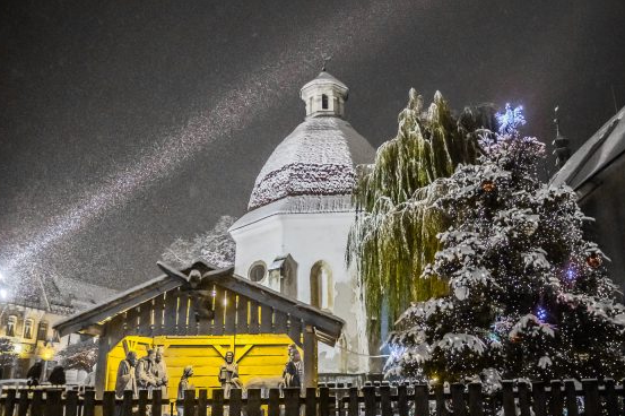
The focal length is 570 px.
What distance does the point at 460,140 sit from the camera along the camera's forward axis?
1711 centimetres

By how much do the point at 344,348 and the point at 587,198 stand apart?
1339 centimetres

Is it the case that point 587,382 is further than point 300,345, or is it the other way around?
point 300,345

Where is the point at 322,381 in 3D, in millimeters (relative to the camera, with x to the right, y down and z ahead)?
(374, 6258, 20840)

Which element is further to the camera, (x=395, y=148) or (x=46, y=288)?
(x=46, y=288)

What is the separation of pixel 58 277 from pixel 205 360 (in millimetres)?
48554

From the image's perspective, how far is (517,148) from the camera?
493 inches

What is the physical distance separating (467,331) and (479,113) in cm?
850

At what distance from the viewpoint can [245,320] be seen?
12147 mm

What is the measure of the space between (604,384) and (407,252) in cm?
619

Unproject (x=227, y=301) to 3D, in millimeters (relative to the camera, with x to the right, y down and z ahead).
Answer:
(-1795, 1974, 12228)

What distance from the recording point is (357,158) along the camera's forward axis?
2779 centimetres

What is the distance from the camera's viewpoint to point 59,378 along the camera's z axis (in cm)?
2266

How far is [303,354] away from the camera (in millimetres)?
12035

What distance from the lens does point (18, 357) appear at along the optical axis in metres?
45.3

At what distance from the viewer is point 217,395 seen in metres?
9.59

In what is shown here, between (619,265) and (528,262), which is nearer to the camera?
(528,262)

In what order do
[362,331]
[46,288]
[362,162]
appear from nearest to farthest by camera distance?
[362,331], [362,162], [46,288]

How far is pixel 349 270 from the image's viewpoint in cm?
2360

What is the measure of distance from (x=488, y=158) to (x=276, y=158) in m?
16.6

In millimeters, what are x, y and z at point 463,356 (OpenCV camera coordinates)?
(2978, 2916, 11267)

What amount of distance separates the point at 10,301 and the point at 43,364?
13409mm

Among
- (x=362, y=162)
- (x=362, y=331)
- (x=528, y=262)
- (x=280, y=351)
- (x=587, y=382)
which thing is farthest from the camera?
(x=362, y=162)
